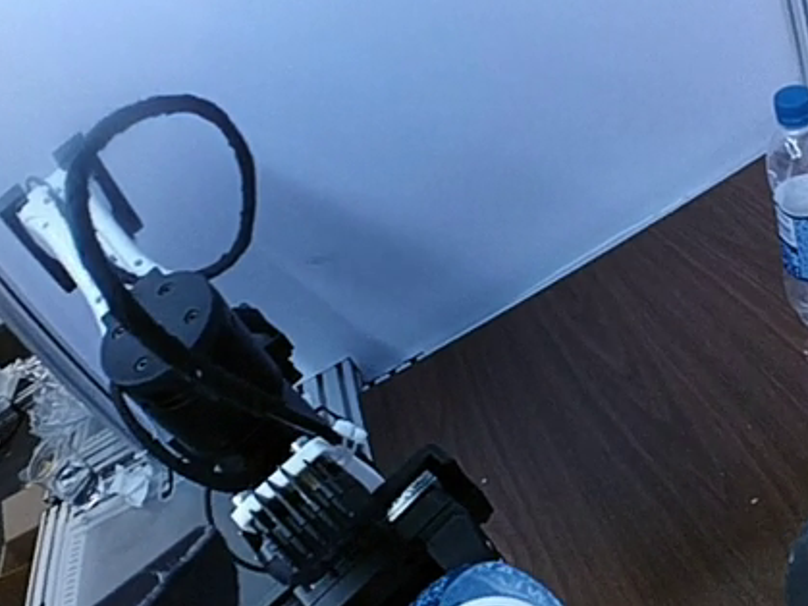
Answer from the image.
Operator: Would moving the blue cap near [795, 103] left or right bring it to the horizontal centre of the image?
Robot: left
Operator: Would the fingertips stop short of the blue cap near [795, 103] with the gripper advancing 0.3m? Reply YES or NO.
Robot: YES
